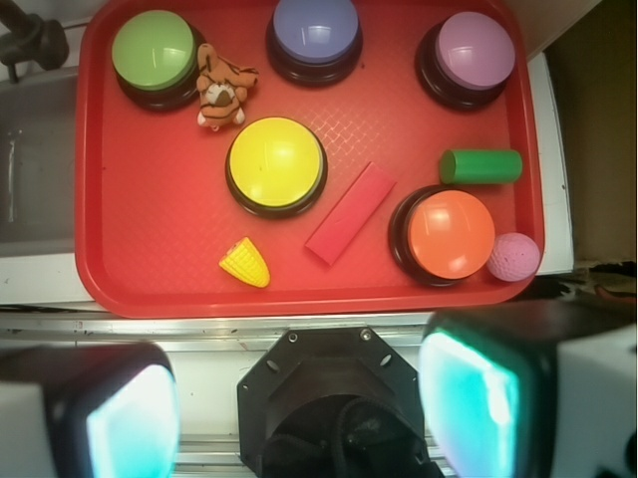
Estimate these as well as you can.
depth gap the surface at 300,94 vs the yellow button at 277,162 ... 3.8 cm
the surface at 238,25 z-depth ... 29.3 cm
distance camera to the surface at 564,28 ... 25.2 cm
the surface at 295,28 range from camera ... 26.2 cm
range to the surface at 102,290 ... 27.3 cm
